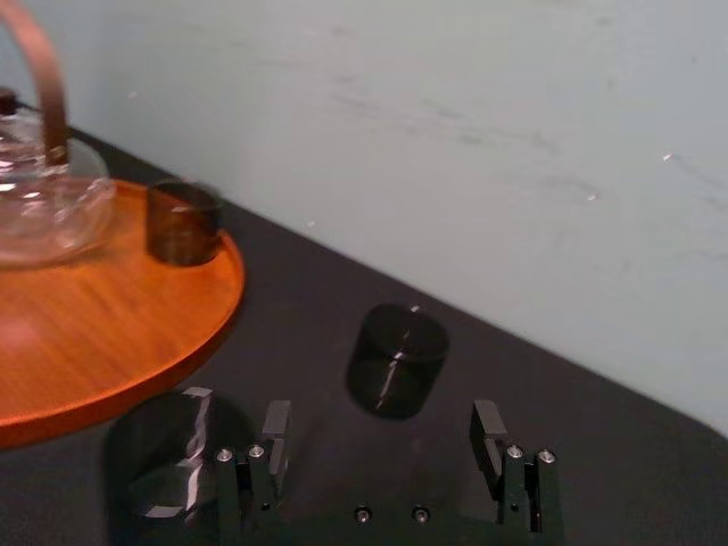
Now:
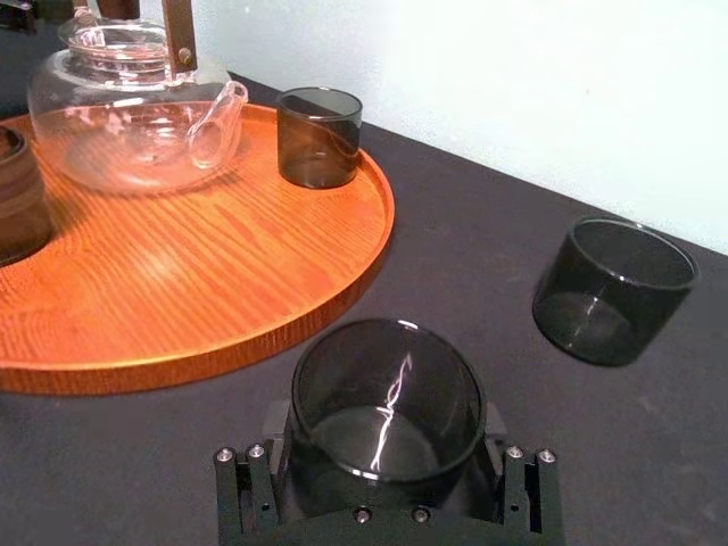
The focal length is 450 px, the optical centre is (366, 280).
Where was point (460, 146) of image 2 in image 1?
[316, 230]
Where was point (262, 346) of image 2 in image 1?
[102, 408]
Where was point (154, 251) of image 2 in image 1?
[12, 321]
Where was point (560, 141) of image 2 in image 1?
[392, 234]
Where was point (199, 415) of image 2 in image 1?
[34, 471]
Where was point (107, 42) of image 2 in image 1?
out of view
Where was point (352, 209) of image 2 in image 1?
[208, 286]
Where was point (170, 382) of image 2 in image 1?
[8, 443]
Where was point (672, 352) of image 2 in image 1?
[448, 406]
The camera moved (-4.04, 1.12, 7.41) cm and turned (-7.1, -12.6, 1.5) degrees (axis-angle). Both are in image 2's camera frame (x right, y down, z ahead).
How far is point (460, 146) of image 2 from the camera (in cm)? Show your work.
In image 1: (316, 230)
Lens distortion: small
With the camera's turn undone = (316, 230) rotated by (7.1, 12.6, -1.5) degrees = (413, 172)
Parallax in x = 413 - 460 = -47 px
Pixels from centre = 413 - 366 = 47 px
Depth = (focal length * move right - pixels from centre * move ahead) / parallax = (450 * (-4.04) - 47 * 7.41) / (-47) = (-1818 - 348.27) / (-47) = -2166.27 / (-47) = 46.1 cm
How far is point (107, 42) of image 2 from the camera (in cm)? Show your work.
In image 1: out of view, so can't triangulate
Depth by eye: about 28.7 cm
